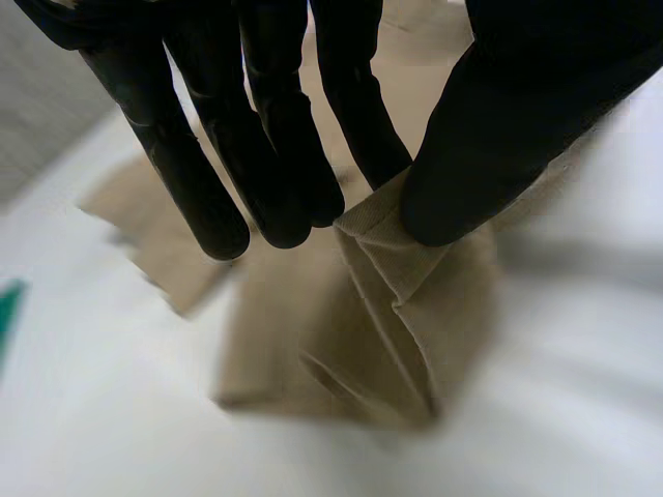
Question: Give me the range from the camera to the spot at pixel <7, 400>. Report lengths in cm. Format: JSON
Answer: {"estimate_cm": 34.2}

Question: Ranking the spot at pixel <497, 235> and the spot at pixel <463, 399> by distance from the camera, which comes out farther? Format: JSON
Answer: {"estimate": "spot at pixel <497, 235>"}

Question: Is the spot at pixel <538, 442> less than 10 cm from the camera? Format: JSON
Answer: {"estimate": false}

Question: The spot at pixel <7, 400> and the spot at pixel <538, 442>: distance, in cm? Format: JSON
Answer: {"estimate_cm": 40.4}

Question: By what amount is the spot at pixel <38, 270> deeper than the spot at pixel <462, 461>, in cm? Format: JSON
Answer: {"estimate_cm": 27.9}

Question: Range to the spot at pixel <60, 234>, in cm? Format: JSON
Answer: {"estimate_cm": 51.5}

